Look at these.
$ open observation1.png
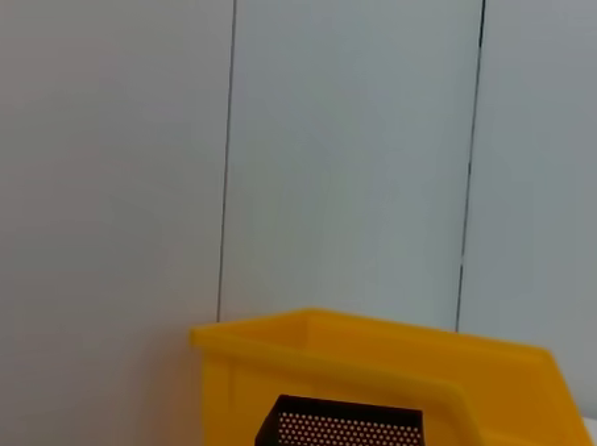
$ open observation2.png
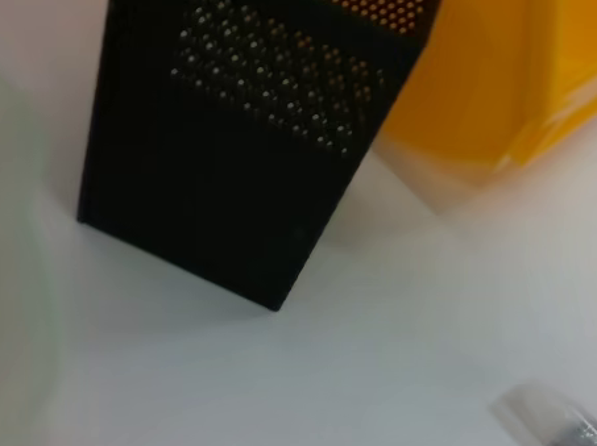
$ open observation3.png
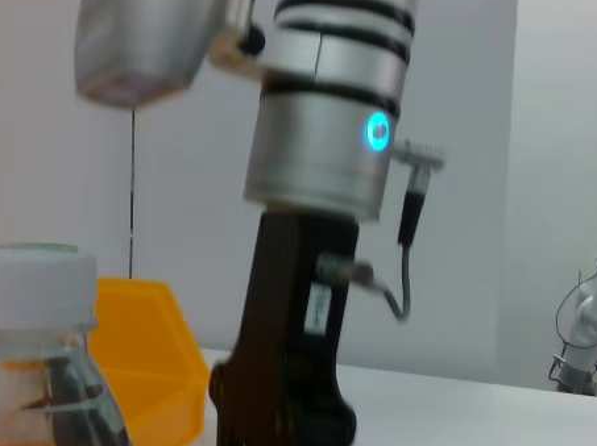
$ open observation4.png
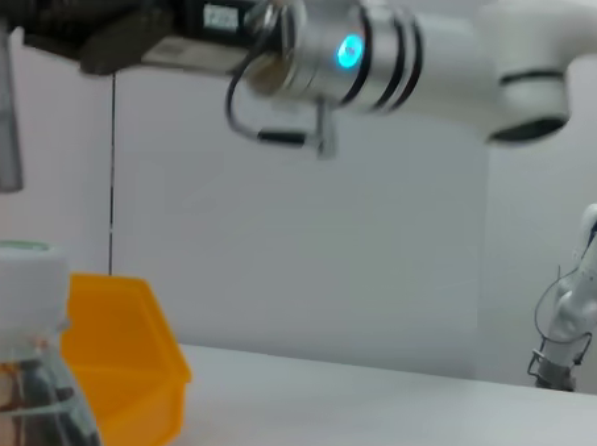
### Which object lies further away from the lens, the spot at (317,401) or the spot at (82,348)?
the spot at (317,401)

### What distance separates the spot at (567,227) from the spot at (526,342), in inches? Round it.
about 14 inches

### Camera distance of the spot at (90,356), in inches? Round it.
about 20 inches

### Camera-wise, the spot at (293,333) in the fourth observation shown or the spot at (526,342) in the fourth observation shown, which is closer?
the spot at (293,333) in the fourth observation shown

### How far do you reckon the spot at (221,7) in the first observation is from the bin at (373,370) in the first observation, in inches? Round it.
about 11 inches

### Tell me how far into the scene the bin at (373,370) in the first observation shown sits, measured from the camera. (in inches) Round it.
about 17 inches

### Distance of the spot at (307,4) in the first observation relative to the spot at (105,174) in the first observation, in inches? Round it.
about 10 inches

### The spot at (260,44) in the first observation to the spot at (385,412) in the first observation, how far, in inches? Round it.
about 12 inches

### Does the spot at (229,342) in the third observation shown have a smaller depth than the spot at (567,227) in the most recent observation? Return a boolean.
true

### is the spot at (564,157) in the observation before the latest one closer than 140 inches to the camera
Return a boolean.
true

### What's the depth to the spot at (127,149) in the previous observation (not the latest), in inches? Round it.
about 35 inches

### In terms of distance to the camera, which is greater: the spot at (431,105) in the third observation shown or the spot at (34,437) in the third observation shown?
the spot at (431,105) in the third observation shown

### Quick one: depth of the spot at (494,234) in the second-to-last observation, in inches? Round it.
about 31 inches

